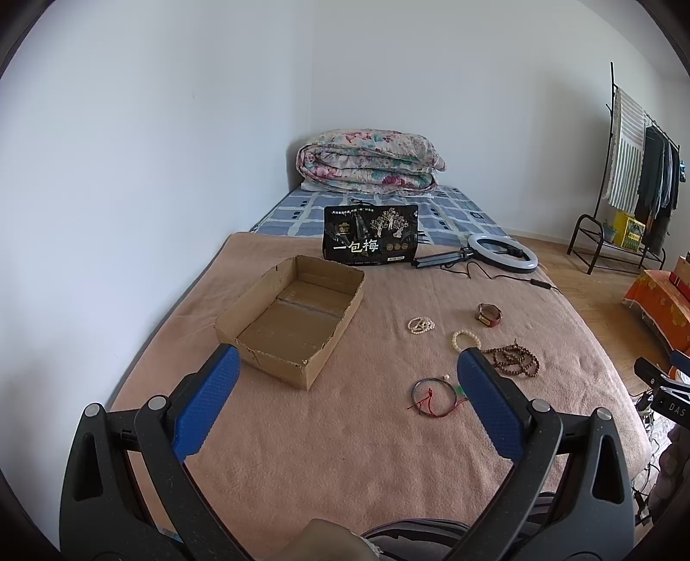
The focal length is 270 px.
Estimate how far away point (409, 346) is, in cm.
43.0
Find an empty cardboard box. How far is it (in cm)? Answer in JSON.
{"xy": [298, 313], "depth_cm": 48.4}
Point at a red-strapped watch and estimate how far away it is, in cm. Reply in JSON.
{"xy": [488, 314], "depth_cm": 49.7}
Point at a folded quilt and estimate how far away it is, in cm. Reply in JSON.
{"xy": [369, 162], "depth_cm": 122.8}
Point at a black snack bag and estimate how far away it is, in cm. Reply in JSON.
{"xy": [371, 240], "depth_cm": 63.5}
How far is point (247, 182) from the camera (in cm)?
81.2
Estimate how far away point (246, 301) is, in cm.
43.8
